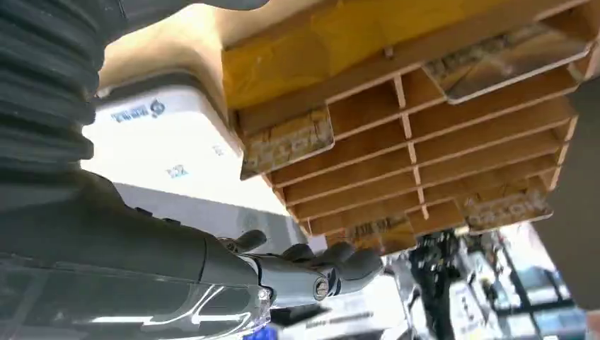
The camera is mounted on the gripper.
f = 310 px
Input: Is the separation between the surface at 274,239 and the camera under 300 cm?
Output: Yes.
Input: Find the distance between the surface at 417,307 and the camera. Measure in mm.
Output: 1817 mm.
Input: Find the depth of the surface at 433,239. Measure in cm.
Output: 208.0 cm.
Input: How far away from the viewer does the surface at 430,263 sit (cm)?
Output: 198.1 cm.
